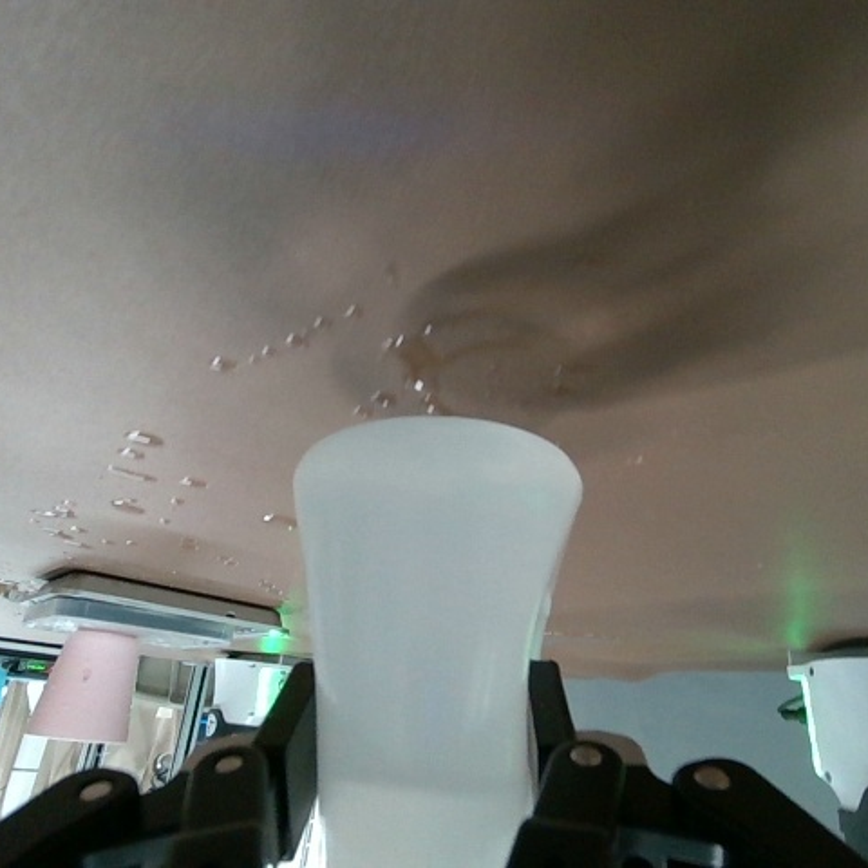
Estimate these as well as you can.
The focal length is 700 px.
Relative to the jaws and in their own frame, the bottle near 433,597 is 0.1 inches to the right, 1.3 inches up and 1.0 inches back.
